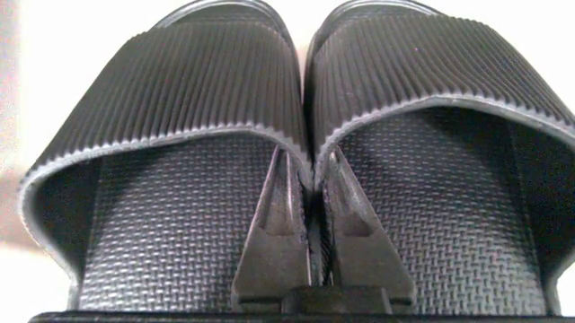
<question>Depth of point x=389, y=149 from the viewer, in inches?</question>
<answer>Point x=389, y=149 sits about 4.2in away.</answer>
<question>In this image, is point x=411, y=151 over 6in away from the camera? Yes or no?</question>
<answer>no</answer>
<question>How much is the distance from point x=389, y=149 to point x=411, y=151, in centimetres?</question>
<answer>It's about 0.9cm.</answer>
